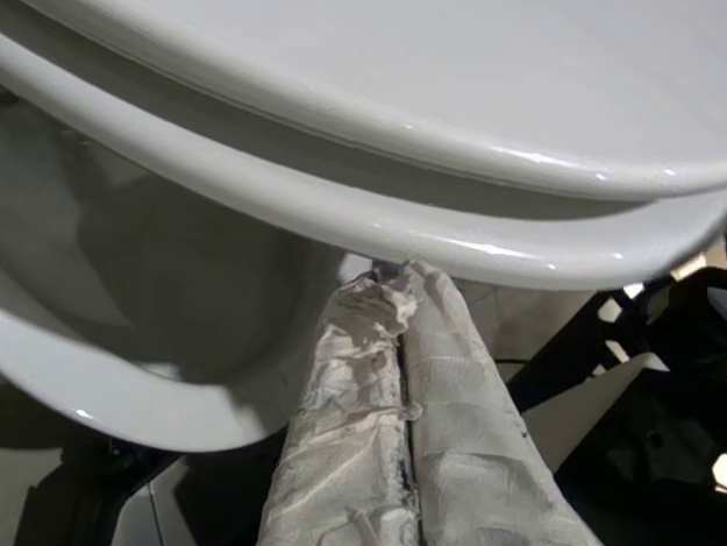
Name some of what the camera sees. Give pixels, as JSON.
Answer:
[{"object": "toilet bowl", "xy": [62, 292]}]

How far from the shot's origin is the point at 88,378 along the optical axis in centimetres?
44.2

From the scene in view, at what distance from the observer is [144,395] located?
0.46 meters

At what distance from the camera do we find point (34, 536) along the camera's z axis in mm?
791

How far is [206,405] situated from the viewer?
0.49 metres
